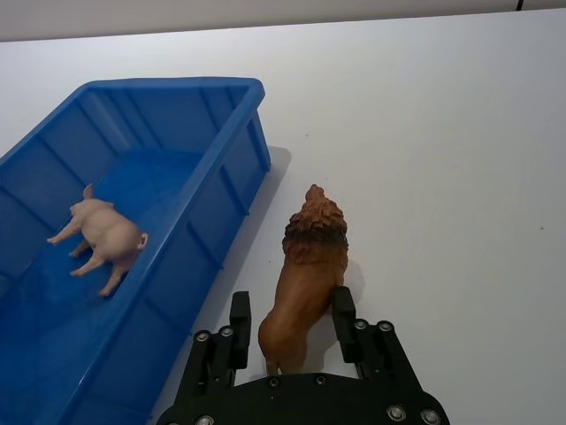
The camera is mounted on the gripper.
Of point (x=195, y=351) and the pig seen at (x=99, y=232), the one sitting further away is the pig seen at (x=99, y=232).
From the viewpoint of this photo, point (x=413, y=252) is 21.9 cm away.
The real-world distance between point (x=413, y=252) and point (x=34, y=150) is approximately 28.7 cm.
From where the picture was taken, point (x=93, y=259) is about 22.9 cm away.
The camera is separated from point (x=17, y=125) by 44.7 cm.
